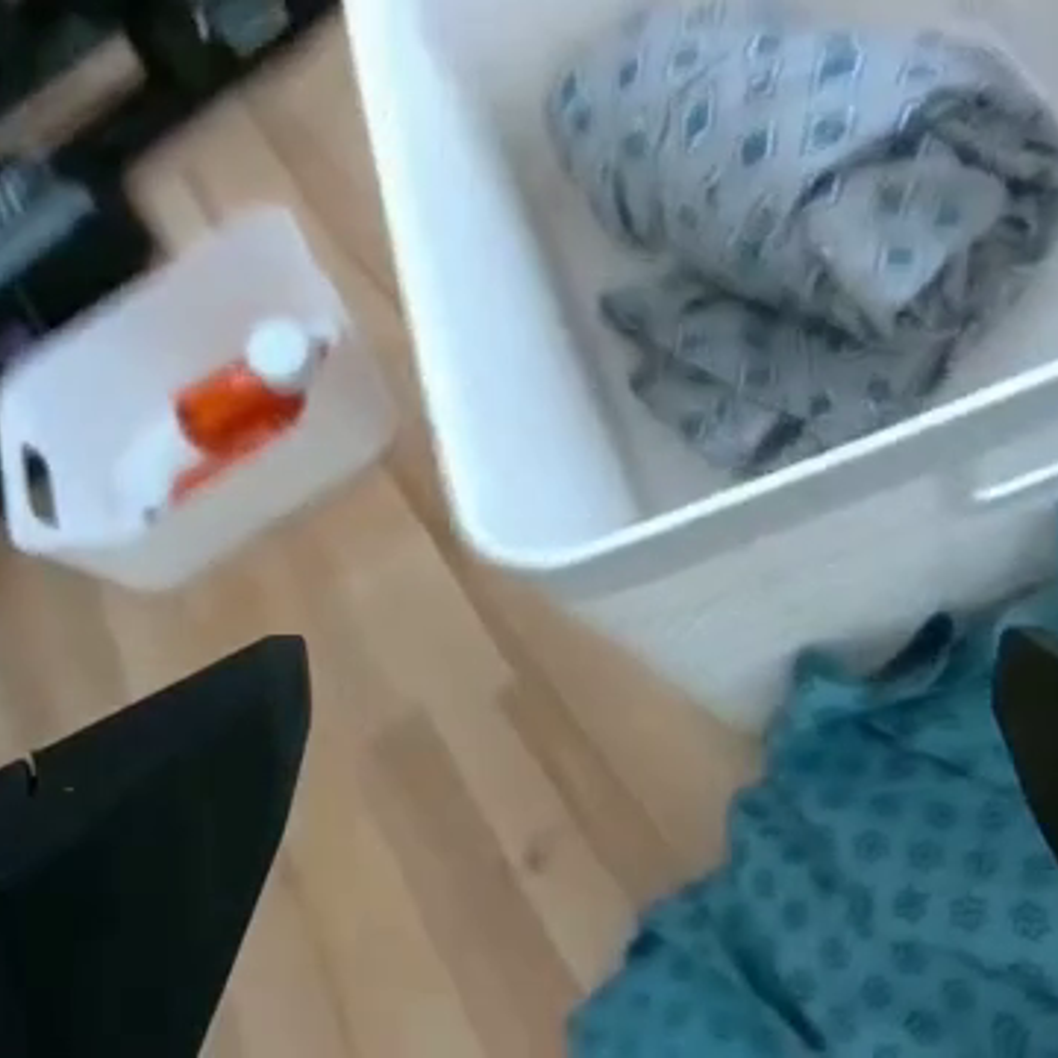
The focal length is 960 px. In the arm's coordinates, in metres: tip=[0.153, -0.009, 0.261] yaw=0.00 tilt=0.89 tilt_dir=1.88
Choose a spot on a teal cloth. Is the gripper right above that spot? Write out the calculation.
Teal cloth: pixel (944, 830)
Spot straight below the gripper: (873, 889)
Gap right in the picture ≈ 0.021 m
Gap up in the picture ≈ 0.016 m
Picture right, in the arm's axes = (cos(yaw), sin(yaw)) = (cos(0.00), sin(0.00)) = (1.000, 0.000)
Picture up, in the arm's axes = (-sin(yaw), cos(yaw)) = (0.000, 1.000)
Move = gap right × picture right + gap up × picture up = 0.021 × (1.000, 0.000) + 0.016 × (0.000, 1.000) = (0.021, 0.016) m
Goal = tip + move = (0.153, -0.009) + (0.021, 0.016) = (0.174, 0.007) m
Distance to move = √(0.021² + 0.016²) = 0.026 m
Lined up (within 0.02 m)? 0.026 ≥ 0.02, so no
